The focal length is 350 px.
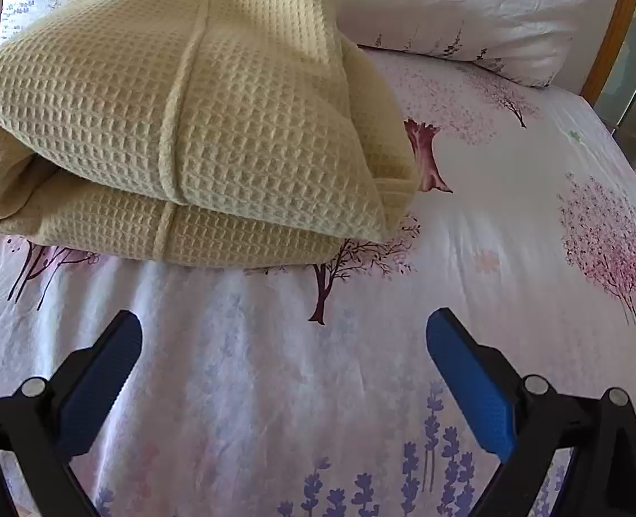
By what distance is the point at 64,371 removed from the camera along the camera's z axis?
71 mm

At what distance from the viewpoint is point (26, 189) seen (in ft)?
0.475

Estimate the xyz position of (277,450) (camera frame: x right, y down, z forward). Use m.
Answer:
(-0.017, 0.090, 0.144)

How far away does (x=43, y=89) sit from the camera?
9.4 centimetres

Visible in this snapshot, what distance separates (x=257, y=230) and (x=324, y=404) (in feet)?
0.309

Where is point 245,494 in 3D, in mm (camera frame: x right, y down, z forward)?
(-29, 108, 129)

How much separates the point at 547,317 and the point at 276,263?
0.614 ft

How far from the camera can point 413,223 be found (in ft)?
0.766

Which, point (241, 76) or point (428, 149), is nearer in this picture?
point (241, 76)

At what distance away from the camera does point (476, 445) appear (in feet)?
0.500

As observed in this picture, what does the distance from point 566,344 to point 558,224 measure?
0.117 metres

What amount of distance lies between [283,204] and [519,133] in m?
0.341

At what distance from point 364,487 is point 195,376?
0.098 metres

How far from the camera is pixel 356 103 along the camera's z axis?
173mm

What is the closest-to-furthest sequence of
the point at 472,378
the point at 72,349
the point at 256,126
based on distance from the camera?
the point at 472,378, the point at 256,126, the point at 72,349

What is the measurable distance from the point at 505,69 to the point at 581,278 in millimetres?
344

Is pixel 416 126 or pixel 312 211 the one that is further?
pixel 416 126

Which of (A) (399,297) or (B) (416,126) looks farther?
(B) (416,126)

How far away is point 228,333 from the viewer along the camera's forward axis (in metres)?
0.175

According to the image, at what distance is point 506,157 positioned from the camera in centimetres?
29.8

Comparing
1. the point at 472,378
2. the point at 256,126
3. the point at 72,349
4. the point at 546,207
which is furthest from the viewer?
the point at 546,207

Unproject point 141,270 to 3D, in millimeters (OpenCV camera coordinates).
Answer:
(-104, 9, 188)

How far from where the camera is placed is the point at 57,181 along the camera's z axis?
0.497 feet
